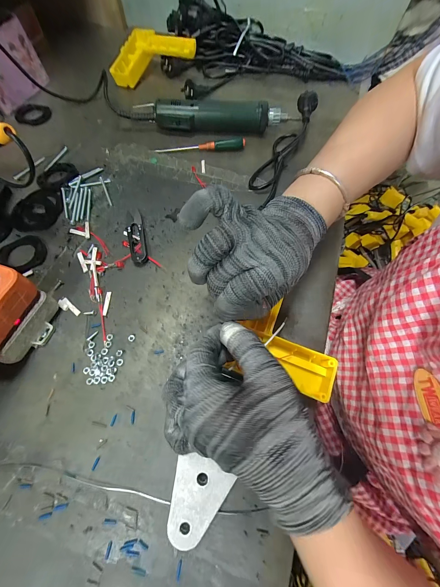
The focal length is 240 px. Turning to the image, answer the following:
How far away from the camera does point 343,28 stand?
462 millimetres

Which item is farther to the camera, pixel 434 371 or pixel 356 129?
pixel 356 129

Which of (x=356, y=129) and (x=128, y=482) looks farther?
(x=356, y=129)

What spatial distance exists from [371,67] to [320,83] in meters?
0.12

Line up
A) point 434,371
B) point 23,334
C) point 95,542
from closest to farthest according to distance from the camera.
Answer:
point 434,371 → point 95,542 → point 23,334

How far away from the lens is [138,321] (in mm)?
276

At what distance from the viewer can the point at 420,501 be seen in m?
0.17

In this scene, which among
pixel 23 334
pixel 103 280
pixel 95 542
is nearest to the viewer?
pixel 95 542

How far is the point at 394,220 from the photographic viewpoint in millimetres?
858

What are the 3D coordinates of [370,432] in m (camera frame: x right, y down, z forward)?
(0.130, 0.120, 0.207)

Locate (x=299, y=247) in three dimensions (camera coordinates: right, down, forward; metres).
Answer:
(0.062, -0.036, 0.186)

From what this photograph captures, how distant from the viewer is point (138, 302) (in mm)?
284

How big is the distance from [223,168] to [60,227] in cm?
25.6

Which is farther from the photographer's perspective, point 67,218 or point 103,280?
point 67,218

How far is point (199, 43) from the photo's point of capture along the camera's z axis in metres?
0.51

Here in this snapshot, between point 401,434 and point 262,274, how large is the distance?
0.536 ft

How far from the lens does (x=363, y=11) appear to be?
1.446 ft

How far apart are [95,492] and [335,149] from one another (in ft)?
1.31

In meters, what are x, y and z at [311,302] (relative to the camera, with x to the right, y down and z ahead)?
(0.112, 0.011, 0.294)

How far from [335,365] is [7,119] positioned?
25.62 inches

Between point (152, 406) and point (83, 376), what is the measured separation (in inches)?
3.17

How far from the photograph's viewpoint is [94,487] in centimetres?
21.3

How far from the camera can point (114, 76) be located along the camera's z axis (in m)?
0.46
